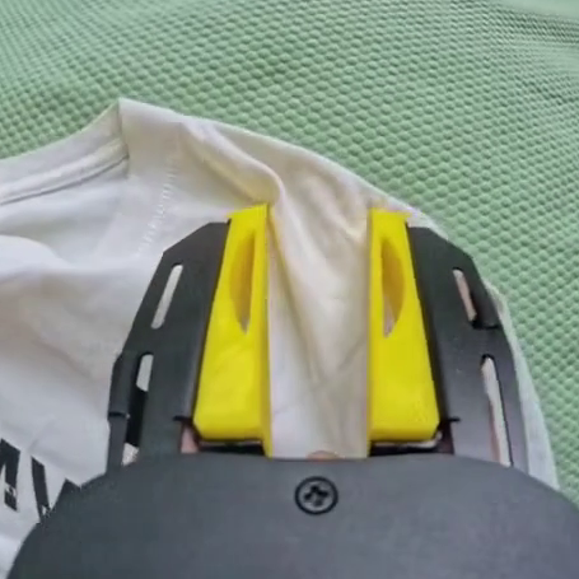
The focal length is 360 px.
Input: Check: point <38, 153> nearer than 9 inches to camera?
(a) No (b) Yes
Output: b
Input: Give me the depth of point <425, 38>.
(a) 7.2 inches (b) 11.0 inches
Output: a
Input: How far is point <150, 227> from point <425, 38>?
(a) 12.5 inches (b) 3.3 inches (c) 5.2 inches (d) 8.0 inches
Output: d
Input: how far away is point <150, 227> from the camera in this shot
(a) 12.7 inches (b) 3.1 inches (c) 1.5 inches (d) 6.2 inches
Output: d
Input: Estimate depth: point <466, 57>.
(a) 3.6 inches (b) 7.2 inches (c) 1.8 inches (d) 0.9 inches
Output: b
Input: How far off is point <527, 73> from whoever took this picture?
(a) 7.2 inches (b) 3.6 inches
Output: a
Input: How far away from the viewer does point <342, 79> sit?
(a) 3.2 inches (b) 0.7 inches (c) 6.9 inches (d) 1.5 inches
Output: c
